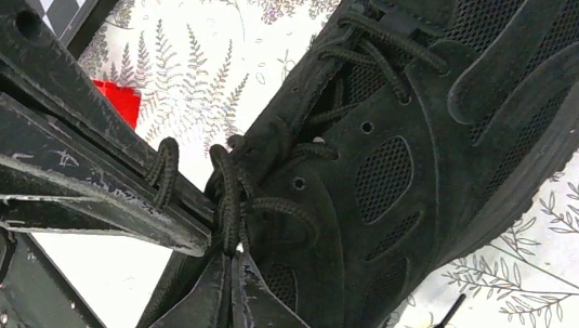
Q: How much is the distance from the point at (214, 30) to the point at (175, 40), in inches? Use a full sentence.
A: The actual distance between the point at (214, 30) and the point at (175, 40) is close to 1.4 in.
Q: What is the distance between the camera and the point at (214, 30), in inches? Use a full sentence.
A: From the viewpoint of this photo, the point at (214, 30) is 12.3 in away.
Q: camera to the point at (223, 226) distance pls
I need it in inches. Use a full sentence.
A: The point at (223, 226) lies at roughly 5.8 in from the camera.
Q: Which is farther from the spot the photo was taken from, the point at (497, 96) or the point at (175, 40)? Use a full sentence.
A: Of the point at (497, 96) and the point at (175, 40), the camera is farther from the point at (175, 40).
